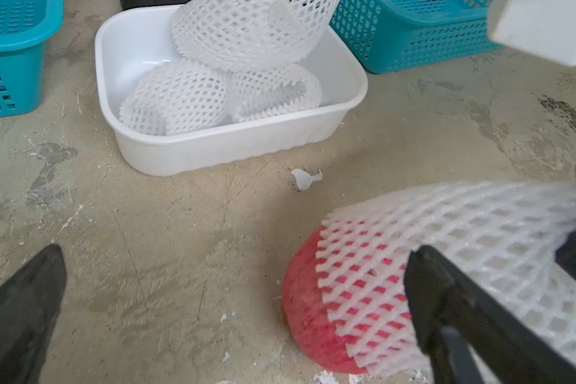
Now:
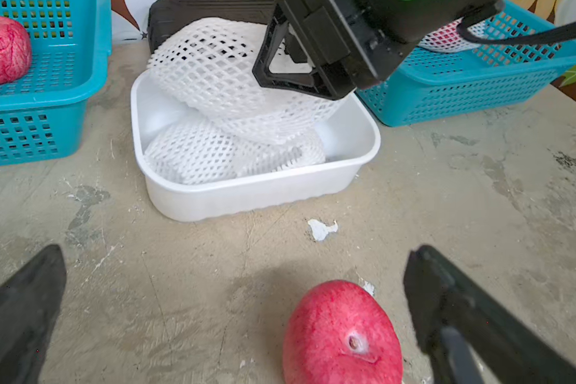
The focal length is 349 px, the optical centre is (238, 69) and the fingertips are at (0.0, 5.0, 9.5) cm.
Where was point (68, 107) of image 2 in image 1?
[20, 54]
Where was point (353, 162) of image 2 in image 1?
[340, 108]
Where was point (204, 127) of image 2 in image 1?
[191, 67]
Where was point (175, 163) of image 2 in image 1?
[159, 108]
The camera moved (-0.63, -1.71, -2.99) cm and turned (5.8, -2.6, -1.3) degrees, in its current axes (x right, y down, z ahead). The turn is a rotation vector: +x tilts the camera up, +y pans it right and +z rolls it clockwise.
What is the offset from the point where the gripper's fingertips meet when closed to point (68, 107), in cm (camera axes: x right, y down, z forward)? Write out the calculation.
Match in image 1: (20, 54)
Lens distortion: small
Corrected for the turn = (20, 54) rotated by (-5.8, 2.6, 1.3) degrees = (41, 85)
Shift in x = 41 − 68 = -27 px
Pixels from centre = 41 − 238 = -197 px
Depth = (focal length × move right − pixels from centre × move ahead) ÷ shift = (349 × (-0.63) − (-197) × (-2.99)) ÷ (-27) = (-219.87 − 589.03) ÷ (-27) = -808.9 ÷ (-27) = 30.0 cm
Right of the camera ≈ -14.6 cm
Down from the camera ≈ 3.1 cm
Offset = (right, down, depth) − fingertips = (-14.6, 3.1, 30.0) − (0.0, 5.0, 9.5) = (-14.6, -1.9, 20.5) cm
Would the fingertips close on that exact spot? no
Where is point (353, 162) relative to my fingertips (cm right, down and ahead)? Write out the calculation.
Match in image 1: (340, 108)
Lens distortion: small, but non-square pixels can throw off triangulation
Estimated depth ≈ 32.0 cm
Right of the camera ≈ 10.6 cm
Down from the camera ≈ 8.0 cm
Offset = (right, down, depth) − fingertips = (10.6, 8.0, 32.0) − (0.0, 5.0, 9.5) = (10.6, 3.0, 22.5) cm
Would the fingertips close on that exact spot? no
